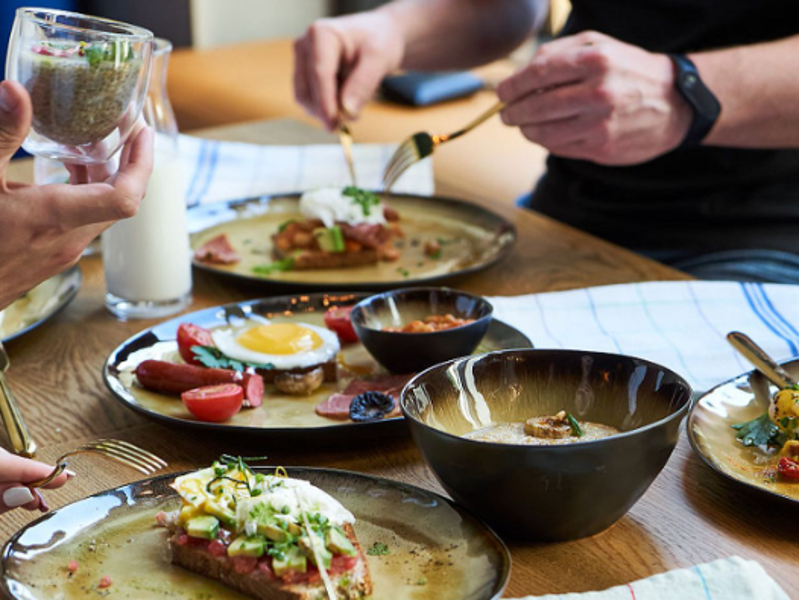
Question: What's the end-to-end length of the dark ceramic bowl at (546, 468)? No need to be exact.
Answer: 0.15 m

